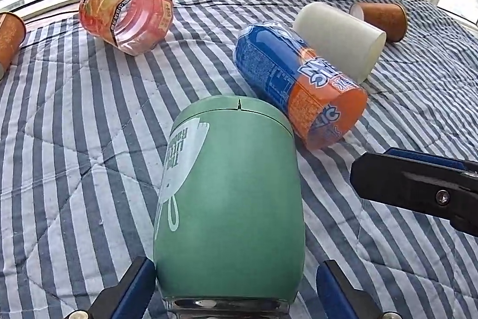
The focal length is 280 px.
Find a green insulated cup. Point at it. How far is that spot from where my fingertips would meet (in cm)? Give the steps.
Where the fingertips would meet: pixel (236, 259), depth ≈ 13.1 cm
Green insulated cup: pixel (229, 221), depth ≈ 10.9 cm
Forward = object depth − fingertip depth = 10.9 − 13.1 = -2.2 cm
Right of the fingertips ≈ -0.3 cm
Down from the fingertips ≈ -2.1 cm
Total distance = √(forward² + right² + down²) = √((-2.2)² + (-0.3)² + (-2.1)²) = 3.1 cm
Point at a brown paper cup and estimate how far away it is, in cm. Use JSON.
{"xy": [385, 16], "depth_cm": 34.4}
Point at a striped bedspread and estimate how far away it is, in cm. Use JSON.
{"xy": [17, 194], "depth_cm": 17.4}
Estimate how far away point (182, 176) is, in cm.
12.6
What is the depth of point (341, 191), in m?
0.21
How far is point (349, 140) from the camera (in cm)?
24.1
